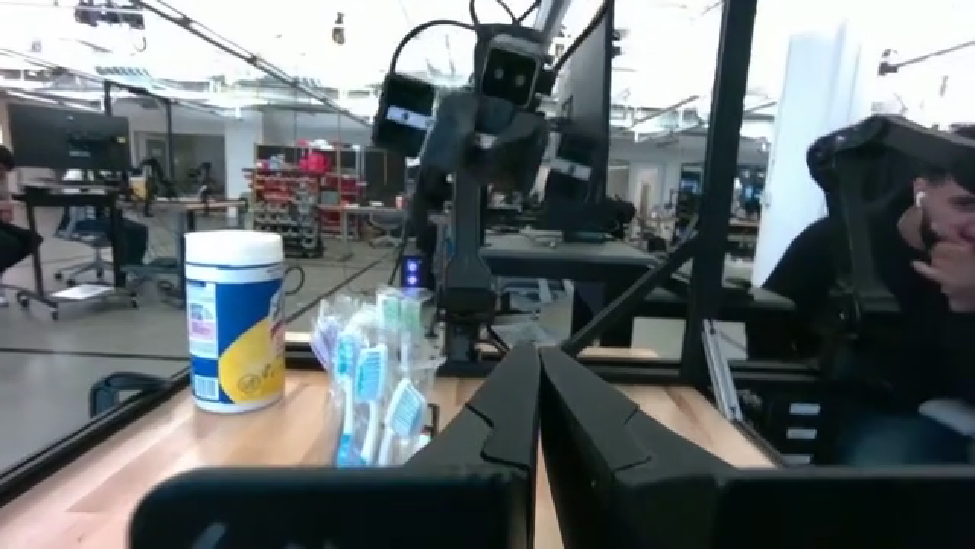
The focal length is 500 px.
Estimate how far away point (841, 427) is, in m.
0.77
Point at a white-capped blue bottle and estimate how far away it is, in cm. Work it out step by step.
Position in the image: (235, 258)
Opposite edges: (234, 231), (234, 412)
Size in the image = 412 − 231 = 181 px
True size ≈ 21.8 cm
Depth = focal length × true size / size in the image = 500 × 21.8 / 181 = 60.2 cm
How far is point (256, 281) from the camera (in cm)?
57.9
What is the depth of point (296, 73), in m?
4.73
